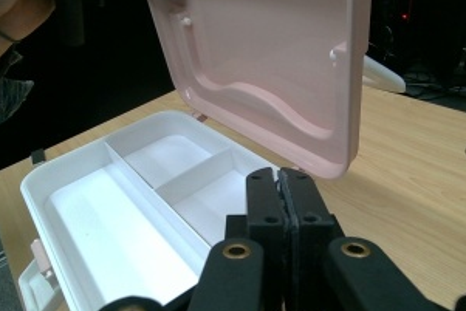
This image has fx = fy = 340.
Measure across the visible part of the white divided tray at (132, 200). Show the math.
Real span: about 16.0 cm
Opposite edges: (49, 258), (267, 161)
Apparent span = sqrt((267 - 49)^2 + (258 - 161)^2) = 239 px
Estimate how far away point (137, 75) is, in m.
1.33
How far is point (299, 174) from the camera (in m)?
0.11
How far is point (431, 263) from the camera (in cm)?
31.8
